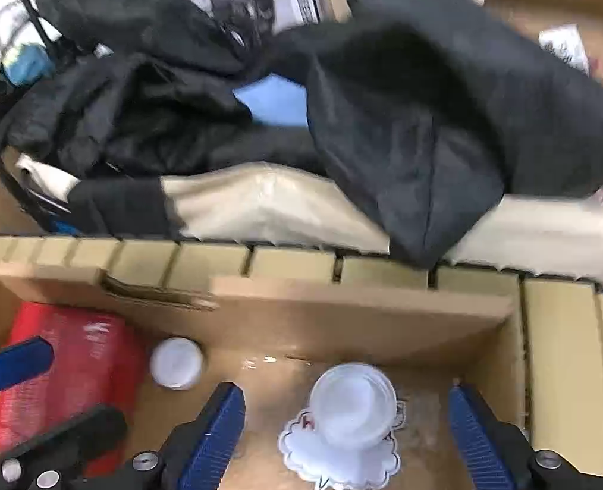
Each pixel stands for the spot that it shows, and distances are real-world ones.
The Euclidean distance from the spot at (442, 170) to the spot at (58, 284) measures 22.3cm.
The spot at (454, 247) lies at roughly 21.4cm from the camera.
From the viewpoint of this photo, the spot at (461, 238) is 19.9cm away.
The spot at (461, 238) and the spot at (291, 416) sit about 13.7cm from each other.
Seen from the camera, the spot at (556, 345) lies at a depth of 16.8cm.
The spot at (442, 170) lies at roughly 19.2cm from the camera.
